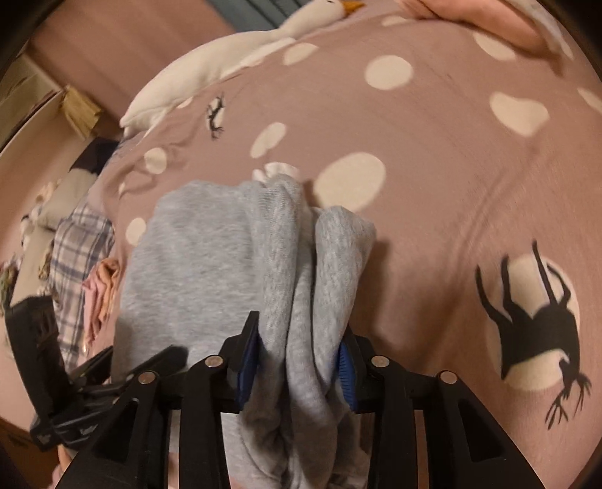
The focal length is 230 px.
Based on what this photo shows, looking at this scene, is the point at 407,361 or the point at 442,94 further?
the point at 442,94

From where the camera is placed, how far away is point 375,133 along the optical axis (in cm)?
19.8

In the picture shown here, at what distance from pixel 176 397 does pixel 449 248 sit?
14.8cm

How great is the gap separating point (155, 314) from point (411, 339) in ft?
0.576

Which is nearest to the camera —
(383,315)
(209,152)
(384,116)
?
(383,315)

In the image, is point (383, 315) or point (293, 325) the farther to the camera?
point (383, 315)

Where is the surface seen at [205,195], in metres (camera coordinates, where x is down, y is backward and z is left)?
(-0.042, -0.184, 0.081)

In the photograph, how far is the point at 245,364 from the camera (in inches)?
2.94

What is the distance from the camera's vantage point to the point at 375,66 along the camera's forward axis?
0.234 meters

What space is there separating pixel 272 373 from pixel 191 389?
37mm

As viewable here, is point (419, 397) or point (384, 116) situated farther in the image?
point (384, 116)

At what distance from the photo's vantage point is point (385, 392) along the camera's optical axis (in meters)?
0.059

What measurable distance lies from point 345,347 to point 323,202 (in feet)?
0.412

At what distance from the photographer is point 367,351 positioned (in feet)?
0.271

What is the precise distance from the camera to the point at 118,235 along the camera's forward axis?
463mm

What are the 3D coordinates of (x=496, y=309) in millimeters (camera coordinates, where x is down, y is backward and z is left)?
(31, -83, -99)

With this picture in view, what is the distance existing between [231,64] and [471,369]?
688 mm

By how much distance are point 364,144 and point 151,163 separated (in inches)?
19.07

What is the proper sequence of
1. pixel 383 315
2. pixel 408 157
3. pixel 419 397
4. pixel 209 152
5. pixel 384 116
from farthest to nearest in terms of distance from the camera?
pixel 209 152 → pixel 384 116 → pixel 408 157 → pixel 383 315 → pixel 419 397

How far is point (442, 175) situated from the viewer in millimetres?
138

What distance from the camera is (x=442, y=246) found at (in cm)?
11.7

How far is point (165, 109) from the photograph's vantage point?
46.6 cm

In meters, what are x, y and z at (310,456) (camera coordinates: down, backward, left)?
(0.088, -0.068, -0.004)
